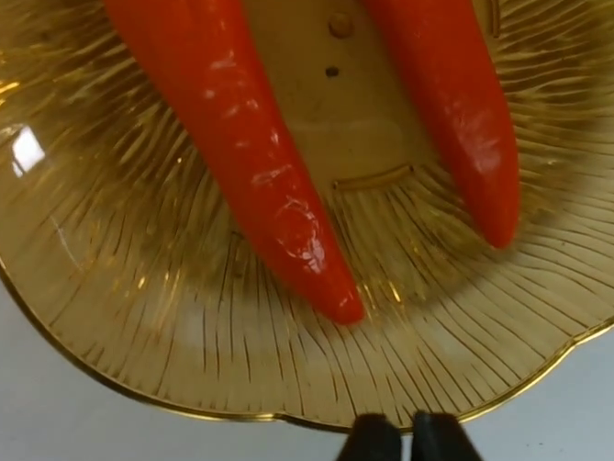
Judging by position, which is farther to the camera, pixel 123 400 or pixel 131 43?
pixel 123 400

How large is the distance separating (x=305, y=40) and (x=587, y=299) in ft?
0.40

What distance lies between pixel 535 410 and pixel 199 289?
0.415ft

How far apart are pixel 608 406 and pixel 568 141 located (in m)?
0.10

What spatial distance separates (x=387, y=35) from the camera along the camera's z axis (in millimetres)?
240

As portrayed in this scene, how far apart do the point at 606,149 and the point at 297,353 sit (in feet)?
0.39

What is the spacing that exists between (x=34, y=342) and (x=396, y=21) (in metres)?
0.15

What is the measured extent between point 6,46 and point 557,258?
0.18m

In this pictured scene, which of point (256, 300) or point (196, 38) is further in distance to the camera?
point (256, 300)

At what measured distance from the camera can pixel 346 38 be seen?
0.27 meters

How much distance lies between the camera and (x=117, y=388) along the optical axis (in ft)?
0.77

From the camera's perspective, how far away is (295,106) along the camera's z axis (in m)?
0.27

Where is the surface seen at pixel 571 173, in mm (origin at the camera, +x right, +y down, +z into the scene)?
(87, -19, 269)

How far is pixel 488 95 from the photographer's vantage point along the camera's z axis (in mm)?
241

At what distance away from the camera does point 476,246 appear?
0.28 meters

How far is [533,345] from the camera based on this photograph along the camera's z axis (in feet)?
0.82

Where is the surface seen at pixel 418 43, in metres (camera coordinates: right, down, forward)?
(0.032, -0.053, 0.235)

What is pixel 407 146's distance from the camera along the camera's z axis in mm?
273

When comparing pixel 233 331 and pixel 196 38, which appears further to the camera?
pixel 233 331

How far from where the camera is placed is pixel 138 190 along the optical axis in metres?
0.27

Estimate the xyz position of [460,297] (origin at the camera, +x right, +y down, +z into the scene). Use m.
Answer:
(0.051, 0.022, 0.271)
